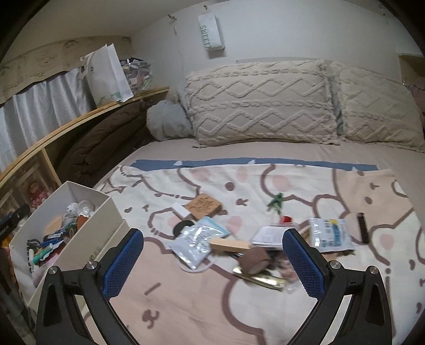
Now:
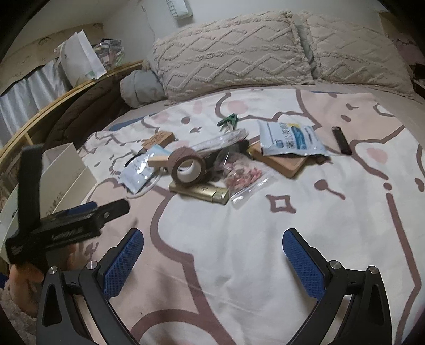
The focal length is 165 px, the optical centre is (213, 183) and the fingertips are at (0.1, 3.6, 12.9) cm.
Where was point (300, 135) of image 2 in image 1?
[338, 233]
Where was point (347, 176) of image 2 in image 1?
[363, 265]
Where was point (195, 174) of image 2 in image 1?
[261, 268]
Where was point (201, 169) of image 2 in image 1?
[267, 264]
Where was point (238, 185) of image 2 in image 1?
[293, 277]
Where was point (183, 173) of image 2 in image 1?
[253, 268]
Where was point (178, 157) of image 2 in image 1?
[256, 260]
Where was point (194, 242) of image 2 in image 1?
[264, 321]
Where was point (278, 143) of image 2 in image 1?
[323, 243]
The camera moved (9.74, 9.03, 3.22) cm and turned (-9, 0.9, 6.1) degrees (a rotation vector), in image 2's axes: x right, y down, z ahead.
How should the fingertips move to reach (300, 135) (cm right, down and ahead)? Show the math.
Match in image 1: (338, 233)
Lens distortion: too large to triangulate
Estimated depth ≈ 18.6 cm
Right of the camera ≈ 11.3 cm
Down from the camera ≈ -6.1 cm
From the fingertips = (right, down, depth) - fingertips = (11.3, -6.1, 18.6) - (0.1, 3.6, 12.9) = (11.2, -9.7, 5.7) cm
Between the fingers? no
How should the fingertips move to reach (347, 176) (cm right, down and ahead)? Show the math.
Match in image 1: (363, 265)
Lens distortion: too large to triangulate
Estimated depth ≈ 14.4 cm
Right of the camera ≈ 15.5 cm
Down from the camera ≈ -0.8 cm
From the fingertips = (right, down, depth) - fingertips = (15.5, -0.8, 14.4) - (0.1, 3.6, 12.9) = (15.4, -4.4, 1.5) cm
Between the fingers? no
